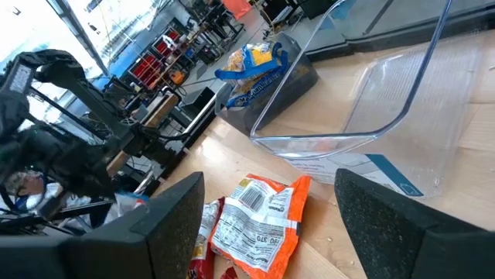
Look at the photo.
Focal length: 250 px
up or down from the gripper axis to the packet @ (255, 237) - Down.
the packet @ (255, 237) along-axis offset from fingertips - 4.9 in.
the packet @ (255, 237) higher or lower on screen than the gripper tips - Lower.
